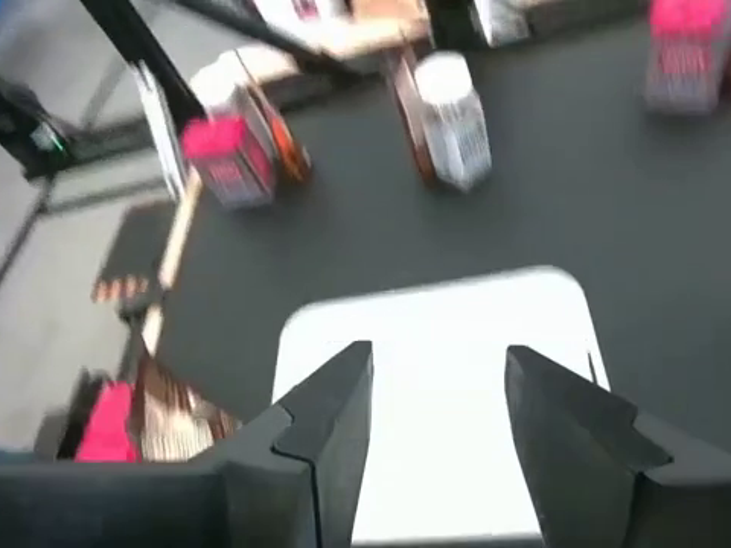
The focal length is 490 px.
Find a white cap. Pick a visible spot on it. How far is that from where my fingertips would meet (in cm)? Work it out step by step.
Where the fingertips would meet: pixel (445, 360), depth: about 10.9 cm
White cap: pixel (443, 81), depth: about 40.9 cm
Ahead = object depth - fingertip depth = 40.9 - 10.9 = 30.0 cm
Right of the fingertips: about 2.8 cm
Down from the fingertips: about -18.1 cm
Straight-line distance = sqrt(ahead^2 + right^2 + down^2) = sqrt(30.0^2 + 2.8^2 + (-18.1)^2) = 35.1 cm
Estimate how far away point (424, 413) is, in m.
0.29
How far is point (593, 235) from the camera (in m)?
0.41
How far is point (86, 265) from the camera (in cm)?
197.3
